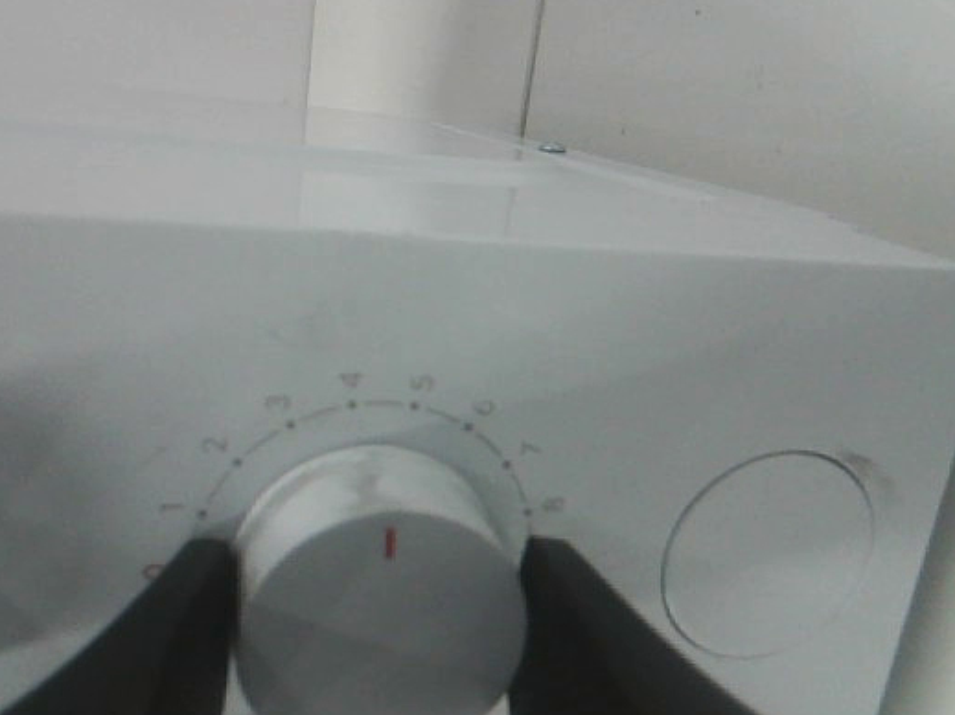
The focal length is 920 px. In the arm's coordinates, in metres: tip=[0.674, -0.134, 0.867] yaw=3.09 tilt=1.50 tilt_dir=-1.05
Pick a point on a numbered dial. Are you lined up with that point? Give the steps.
Numbered dial: at (376, 614)
Spot straight below the gripper: (373, 608)
Error right in the picture ~ 0.010 m
Error up in the picture ~ -0.005 m
Picture right, in the arm's axes = (cos(yaw), sin(yaw)) = (cos(3.09), sin(3.09)) = (-0.999, 0.052)
Picture up, in the arm's axes = (-sin(yaw), cos(yaw)) = (-0.052, -0.999)
Move = error right * picture right + error up * picture up = 0.010 * (-0.999, 0.052) + (-0.005) * (-0.052, -0.999) = (-0.010, 0.006) m
Target = tip + move = (0.674, -0.134) + (-0.010, 0.006) = (0.664, -0.128) m
Length of the move = sqrt((-0.010)**2 + 0.006**2) = 0.012 m
Lined up (within 0.02 m)? 0.012 < 0.02, so yes
